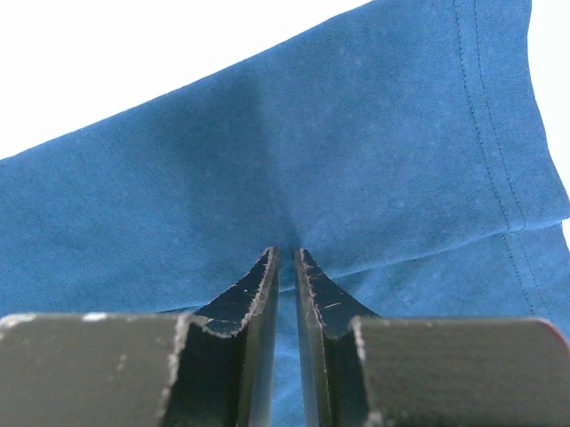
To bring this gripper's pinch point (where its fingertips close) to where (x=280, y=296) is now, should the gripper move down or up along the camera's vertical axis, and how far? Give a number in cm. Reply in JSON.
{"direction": "down", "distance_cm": 2.1}

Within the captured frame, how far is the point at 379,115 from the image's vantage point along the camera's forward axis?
0.449ft

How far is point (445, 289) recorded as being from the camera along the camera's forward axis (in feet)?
0.534

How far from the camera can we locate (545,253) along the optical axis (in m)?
0.153

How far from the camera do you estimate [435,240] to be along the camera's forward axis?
14.3cm

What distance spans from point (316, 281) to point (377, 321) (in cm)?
6.8

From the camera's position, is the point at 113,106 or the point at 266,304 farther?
the point at 113,106

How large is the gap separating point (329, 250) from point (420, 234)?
1.53 inches

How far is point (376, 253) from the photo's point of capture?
15.0 cm

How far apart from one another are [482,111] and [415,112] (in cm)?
2.5

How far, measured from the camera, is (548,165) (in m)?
0.132

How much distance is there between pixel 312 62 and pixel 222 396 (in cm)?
11.8

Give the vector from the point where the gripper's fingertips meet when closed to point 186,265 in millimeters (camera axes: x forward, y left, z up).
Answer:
(9, 46, -6)

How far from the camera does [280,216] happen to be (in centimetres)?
15.2

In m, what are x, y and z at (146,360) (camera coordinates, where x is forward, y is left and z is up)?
(0.032, 0.013, -0.013)

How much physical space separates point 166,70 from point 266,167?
0.184ft

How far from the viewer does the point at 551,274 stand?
15.6cm

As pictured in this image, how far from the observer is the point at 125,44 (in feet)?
0.451

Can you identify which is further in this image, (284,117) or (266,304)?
(284,117)

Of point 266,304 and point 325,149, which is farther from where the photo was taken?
point 325,149

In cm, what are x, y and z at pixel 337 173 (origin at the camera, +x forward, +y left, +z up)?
(14.5, -2.0, 1.7)

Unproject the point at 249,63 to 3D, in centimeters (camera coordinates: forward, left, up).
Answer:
(13.3, 1.5, 5.8)

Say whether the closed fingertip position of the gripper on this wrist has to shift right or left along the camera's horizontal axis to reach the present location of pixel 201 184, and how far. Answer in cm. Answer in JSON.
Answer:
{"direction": "left", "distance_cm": 3.6}

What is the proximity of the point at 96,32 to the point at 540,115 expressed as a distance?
6.91 inches

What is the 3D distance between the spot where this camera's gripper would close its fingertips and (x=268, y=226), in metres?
0.015
